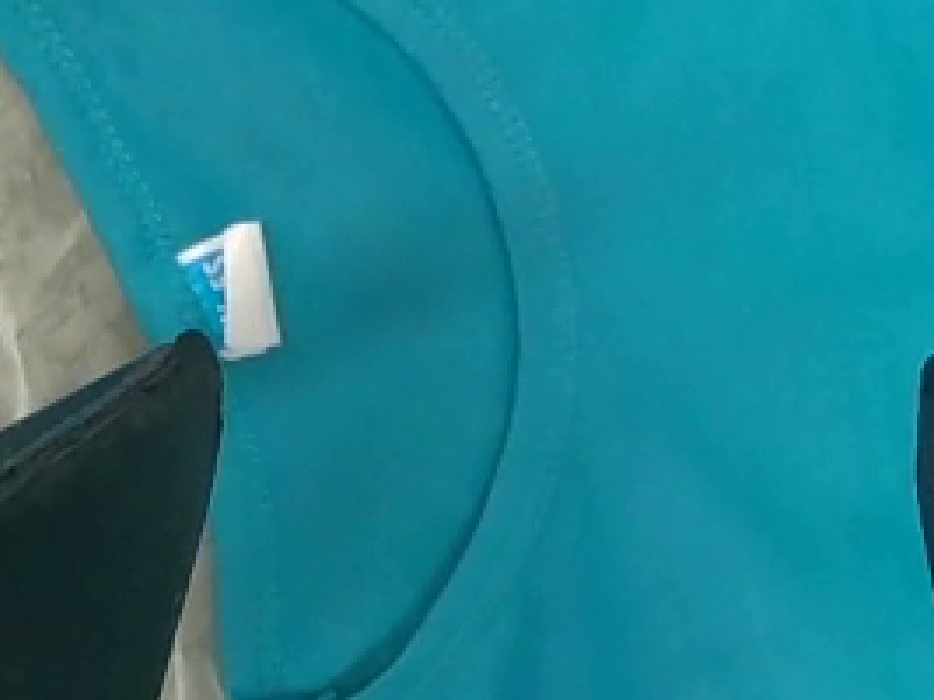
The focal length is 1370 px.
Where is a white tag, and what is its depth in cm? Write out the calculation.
Location: (229, 288)
Edge pixels: (216, 235), (270, 353)
Span in the image = sqrt((270 - 216)^2 + (353 - 235)^2) = 130 px
Real span: about 2.6 cm
Depth = focal length * real span / span in the image = 1370 * 2.6 / 130 = 27.4 cm
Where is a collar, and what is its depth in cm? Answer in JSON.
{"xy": [397, 36], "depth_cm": 29.7}
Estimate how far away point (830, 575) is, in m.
0.333
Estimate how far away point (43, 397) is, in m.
0.267
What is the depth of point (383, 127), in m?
0.295
